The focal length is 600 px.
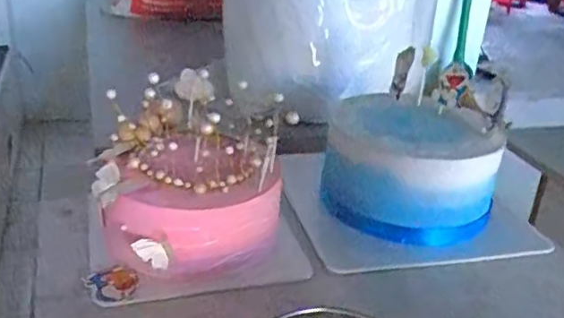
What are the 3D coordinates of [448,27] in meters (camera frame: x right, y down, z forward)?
(0.674, -0.534, 2.435)

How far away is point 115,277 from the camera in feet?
1.842

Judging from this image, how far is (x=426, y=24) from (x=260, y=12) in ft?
0.924

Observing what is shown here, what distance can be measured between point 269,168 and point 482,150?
0.817 ft

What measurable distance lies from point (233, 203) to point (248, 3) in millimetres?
551

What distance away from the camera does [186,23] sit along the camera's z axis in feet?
4.864

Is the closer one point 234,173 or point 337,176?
point 234,173

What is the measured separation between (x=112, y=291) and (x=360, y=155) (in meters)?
0.332

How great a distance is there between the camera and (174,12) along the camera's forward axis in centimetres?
140.5

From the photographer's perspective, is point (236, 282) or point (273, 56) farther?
point (273, 56)

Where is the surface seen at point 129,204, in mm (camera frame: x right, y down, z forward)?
(-140, 42, 549)

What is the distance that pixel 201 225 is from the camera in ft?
1.823

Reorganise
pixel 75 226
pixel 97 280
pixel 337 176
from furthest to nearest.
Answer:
pixel 337 176 > pixel 75 226 > pixel 97 280

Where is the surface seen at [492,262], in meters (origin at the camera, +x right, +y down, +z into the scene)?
(0.223, 0.109, 0.635)

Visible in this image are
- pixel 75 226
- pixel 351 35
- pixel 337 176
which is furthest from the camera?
pixel 351 35

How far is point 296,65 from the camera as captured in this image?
998 millimetres

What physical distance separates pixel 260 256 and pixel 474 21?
6.876 ft

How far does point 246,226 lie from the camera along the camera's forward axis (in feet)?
1.869

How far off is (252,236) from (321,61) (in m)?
0.456

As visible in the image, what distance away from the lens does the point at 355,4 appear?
90.0 centimetres

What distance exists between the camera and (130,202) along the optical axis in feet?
1.800

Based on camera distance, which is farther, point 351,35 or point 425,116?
point 351,35

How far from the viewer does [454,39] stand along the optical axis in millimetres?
2453
